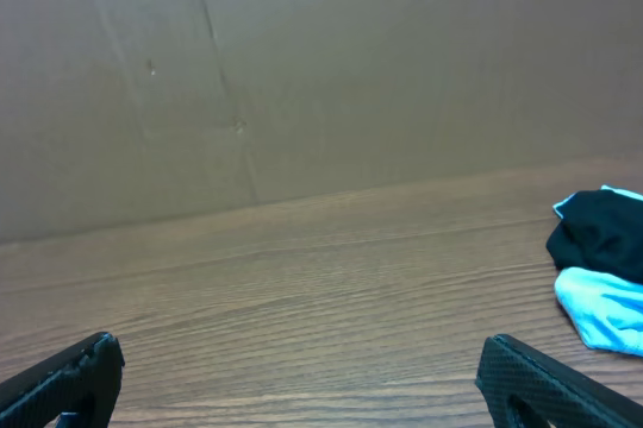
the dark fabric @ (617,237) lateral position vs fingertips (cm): right 27.9
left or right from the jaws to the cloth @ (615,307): right
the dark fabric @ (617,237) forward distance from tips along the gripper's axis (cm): 22.9
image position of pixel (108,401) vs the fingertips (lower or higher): lower
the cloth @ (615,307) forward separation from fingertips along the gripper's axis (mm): 166
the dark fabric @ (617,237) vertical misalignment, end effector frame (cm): down 8.9
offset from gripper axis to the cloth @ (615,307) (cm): right 23.9; down 11.6
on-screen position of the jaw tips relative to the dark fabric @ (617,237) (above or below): below
